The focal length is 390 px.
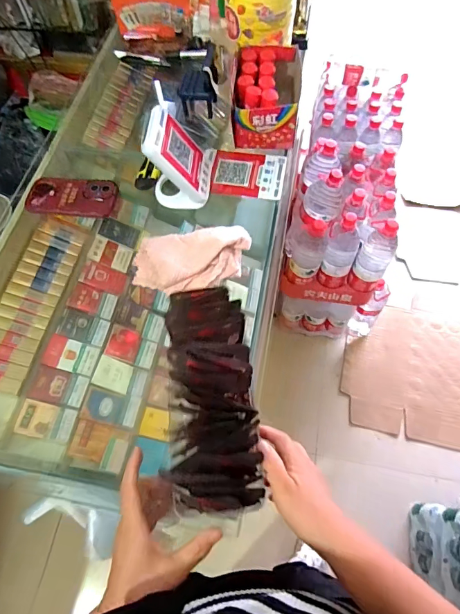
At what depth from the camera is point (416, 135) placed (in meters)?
2.469

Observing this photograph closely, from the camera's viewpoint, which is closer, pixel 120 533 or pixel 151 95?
pixel 120 533

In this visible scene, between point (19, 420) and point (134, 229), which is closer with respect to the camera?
point (19, 420)

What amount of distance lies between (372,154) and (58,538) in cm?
154.7

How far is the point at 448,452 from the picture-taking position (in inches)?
55.76

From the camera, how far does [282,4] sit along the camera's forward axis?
0.729m

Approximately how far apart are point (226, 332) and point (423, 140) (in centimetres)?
254.7

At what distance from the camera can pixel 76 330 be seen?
2.510 feet

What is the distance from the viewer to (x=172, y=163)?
0.643 m

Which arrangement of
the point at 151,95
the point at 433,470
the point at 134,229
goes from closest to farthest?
the point at 134,229 → the point at 151,95 → the point at 433,470

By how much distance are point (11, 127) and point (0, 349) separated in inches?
45.45

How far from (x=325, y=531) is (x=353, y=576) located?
0.041 m

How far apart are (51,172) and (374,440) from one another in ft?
4.358

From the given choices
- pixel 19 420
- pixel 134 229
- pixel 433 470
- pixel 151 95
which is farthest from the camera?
pixel 433 470

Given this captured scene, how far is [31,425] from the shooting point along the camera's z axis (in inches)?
26.65

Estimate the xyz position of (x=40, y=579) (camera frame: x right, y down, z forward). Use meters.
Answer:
(-0.582, 0.836, 1.204)

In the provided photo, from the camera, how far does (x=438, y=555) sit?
106.5cm

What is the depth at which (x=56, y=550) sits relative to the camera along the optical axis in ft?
4.091

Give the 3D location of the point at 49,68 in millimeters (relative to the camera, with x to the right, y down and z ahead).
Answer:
(-648, -855, 1407)

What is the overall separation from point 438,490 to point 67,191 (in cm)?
143.3

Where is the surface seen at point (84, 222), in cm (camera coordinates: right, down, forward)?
(-31.2, -18.3, 84.2)

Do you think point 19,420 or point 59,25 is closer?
point 19,420

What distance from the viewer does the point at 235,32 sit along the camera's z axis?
0.772 m
